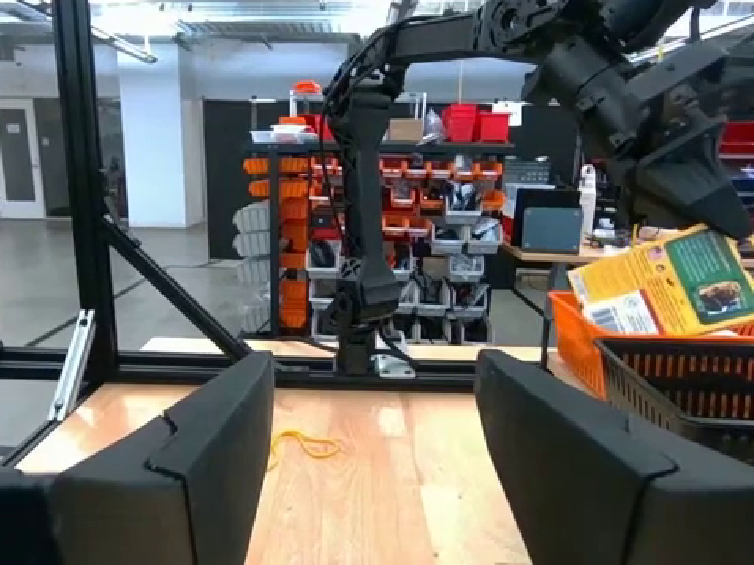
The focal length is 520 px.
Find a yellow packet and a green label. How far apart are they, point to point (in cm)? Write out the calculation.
Yellow packet: pixel (677, 288), depth ≈ 35.3 cm
Green label: pixel (709, 270), depth ≈ 34.4 cm
Difference in the image plane ≈ 2.0 cm
Depth difference = 35.3 - 34.4 = 0.9 cm
Straight-line distance = √(difference in the image plane² + depth difference²) = √(2.0² + 0.9²) = 2.2 cm
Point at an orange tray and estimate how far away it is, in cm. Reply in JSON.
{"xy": [579, 333], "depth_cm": 38.4}
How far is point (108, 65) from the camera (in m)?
5.013
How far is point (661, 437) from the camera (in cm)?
6.8
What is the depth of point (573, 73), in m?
0.404
